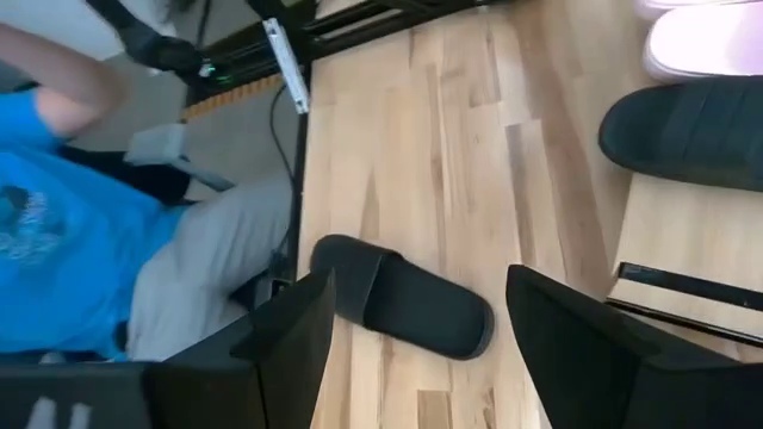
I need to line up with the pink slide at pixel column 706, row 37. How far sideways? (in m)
right by 0.30

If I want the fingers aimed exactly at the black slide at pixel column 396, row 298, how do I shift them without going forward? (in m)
left by 0.00, down by 0.20

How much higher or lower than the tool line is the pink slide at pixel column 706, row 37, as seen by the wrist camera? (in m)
up by 0.09

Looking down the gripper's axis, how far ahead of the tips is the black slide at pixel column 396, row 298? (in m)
0.30

